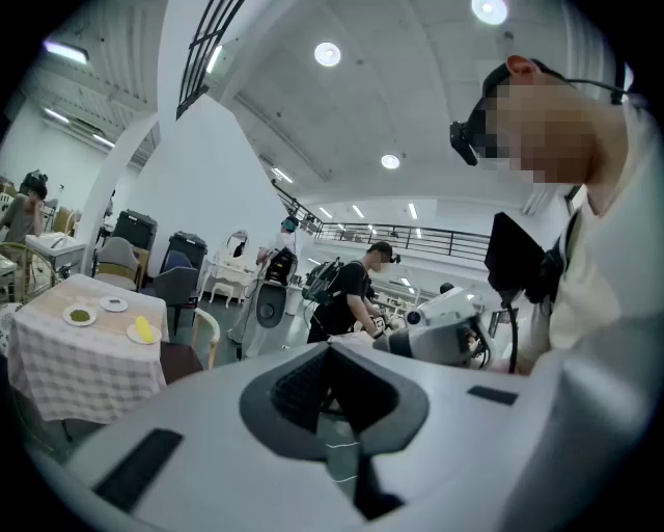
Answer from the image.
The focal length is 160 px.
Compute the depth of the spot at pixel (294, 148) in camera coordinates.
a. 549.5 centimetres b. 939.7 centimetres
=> a. 549.5 centimetres
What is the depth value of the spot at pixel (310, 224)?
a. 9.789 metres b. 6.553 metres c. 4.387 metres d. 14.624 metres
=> b. 6.553 metres
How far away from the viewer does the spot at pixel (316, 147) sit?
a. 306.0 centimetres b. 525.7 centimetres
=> b. 525.7 centimetres
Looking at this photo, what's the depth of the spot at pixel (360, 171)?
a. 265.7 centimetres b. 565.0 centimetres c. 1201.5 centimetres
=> b. 565.0 centimetres
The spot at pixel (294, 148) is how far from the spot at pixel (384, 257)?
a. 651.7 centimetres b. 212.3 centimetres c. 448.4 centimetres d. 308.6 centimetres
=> a. 651.7 centimetres
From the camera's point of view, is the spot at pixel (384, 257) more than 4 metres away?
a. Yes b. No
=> b. No
